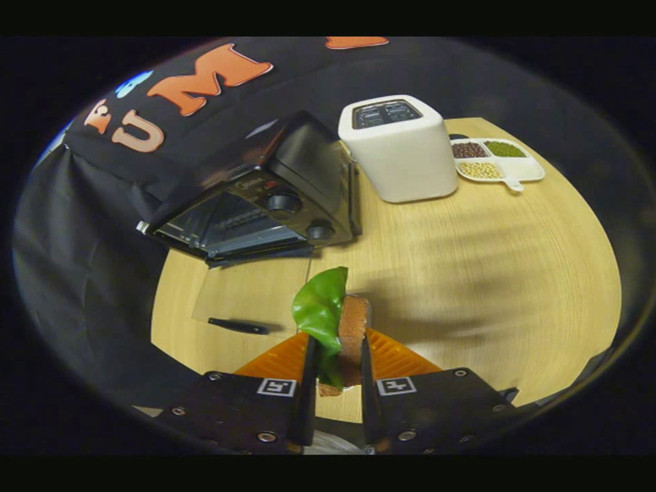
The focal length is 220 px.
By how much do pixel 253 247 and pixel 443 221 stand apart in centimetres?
31.3

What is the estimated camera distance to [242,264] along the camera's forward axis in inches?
17.15

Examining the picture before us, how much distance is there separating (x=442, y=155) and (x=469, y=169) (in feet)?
0.340

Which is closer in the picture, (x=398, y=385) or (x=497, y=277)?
(x=398, y=385)

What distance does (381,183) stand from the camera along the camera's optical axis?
280 millimetres

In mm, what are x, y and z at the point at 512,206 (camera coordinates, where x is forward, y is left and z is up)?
(226, -254, 67)

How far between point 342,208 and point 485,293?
21.6 cm

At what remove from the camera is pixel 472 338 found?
19.5 centimetres

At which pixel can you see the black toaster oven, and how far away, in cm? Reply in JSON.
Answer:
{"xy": [263, 195], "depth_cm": 21.6}

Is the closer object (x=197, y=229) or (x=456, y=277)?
(x=456, y=277)

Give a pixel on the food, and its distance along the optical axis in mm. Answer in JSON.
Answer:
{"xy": [342, 328], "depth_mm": 130}

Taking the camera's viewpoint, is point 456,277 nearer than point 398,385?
No

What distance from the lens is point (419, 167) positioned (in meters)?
0.237

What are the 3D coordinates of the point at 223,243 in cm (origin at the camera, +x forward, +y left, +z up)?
(43.7, 22.0, 0.8)

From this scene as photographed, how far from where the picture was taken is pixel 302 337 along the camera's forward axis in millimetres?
127

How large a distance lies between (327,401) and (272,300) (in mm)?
206

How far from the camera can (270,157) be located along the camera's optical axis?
0.190 metres

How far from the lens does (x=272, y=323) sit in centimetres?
33.5

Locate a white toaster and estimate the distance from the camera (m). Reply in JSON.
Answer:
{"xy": [400, 150], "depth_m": 0.216}

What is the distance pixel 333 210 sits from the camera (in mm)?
260
